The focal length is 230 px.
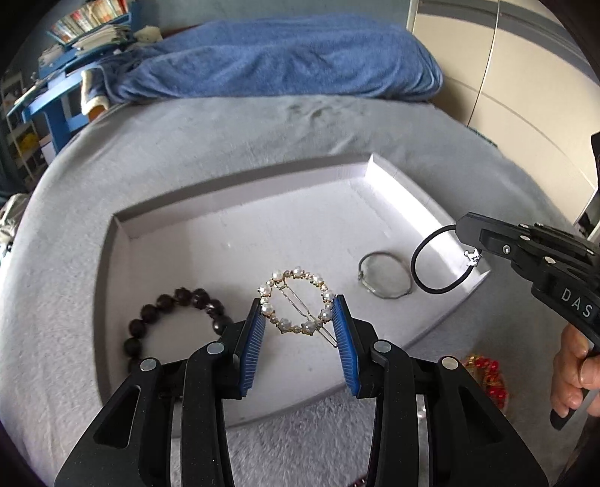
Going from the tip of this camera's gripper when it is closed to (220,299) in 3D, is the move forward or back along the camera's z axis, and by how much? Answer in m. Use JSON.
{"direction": "forward", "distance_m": 0.028}

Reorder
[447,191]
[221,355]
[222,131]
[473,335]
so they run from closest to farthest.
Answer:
[221,355]
[473,335]
[447,191]
[222,131]

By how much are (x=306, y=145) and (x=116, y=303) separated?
31.8 cm

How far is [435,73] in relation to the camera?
607mm

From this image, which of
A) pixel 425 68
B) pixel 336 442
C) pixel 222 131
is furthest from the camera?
pixel 425 68

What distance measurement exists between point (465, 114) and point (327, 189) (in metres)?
1.461

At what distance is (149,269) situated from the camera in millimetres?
168

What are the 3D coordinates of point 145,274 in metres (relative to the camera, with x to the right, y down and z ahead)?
(-0.131, 0.023, 0.164)

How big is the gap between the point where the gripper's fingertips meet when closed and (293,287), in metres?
0.034

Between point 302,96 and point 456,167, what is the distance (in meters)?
0.485

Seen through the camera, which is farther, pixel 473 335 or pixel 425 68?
pixel 425 68

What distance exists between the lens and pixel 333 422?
0.109m

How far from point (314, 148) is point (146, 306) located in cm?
30.2

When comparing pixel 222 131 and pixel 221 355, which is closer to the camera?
pixel 221 355

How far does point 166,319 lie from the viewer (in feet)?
0.466

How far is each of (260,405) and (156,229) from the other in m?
0.180

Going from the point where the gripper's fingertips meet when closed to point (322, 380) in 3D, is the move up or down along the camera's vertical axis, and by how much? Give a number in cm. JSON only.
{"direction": "down", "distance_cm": 4.9}

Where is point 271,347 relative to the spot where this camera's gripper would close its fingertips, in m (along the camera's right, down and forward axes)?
(-0.018, 0.030, 0.008)

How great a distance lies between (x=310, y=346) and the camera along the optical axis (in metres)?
0.141

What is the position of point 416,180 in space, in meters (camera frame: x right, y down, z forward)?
(0.170, -0.098, 0.298)

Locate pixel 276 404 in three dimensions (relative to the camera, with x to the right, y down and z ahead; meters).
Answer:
(-0.014, 0.094, 0.114)

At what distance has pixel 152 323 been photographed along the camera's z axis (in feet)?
0.453

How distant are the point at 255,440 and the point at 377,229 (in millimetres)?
202

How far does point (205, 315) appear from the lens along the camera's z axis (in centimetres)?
14.8

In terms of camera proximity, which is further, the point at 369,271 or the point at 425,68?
the point at 425,68

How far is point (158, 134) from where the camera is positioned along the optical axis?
357 mm

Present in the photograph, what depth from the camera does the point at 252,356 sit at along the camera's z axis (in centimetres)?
8.3
